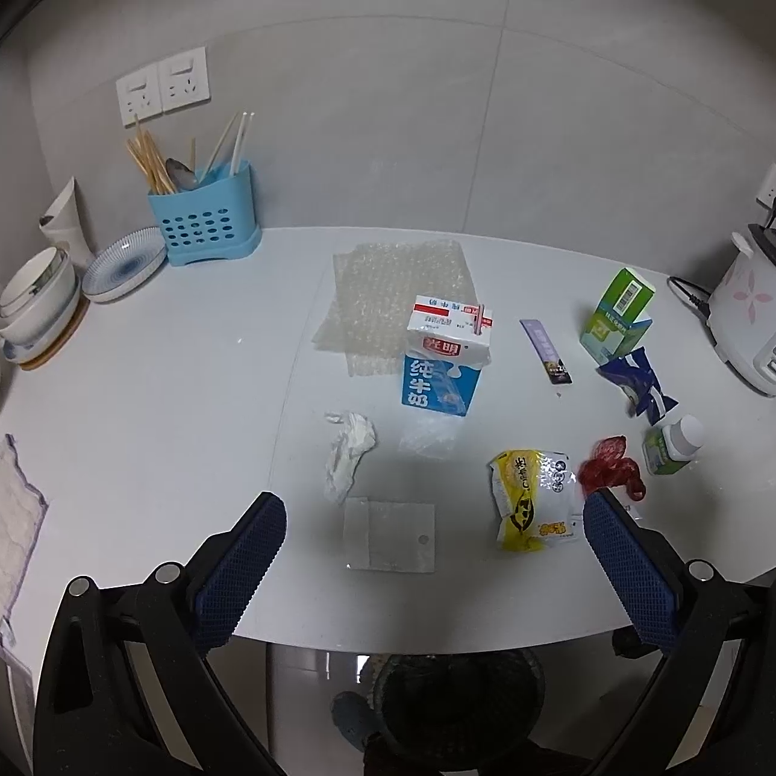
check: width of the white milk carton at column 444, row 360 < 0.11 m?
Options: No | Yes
Yes
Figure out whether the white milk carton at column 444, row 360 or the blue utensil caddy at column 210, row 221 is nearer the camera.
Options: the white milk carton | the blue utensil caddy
the white milk carton
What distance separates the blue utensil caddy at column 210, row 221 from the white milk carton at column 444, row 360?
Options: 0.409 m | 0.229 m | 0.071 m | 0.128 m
0.409 m
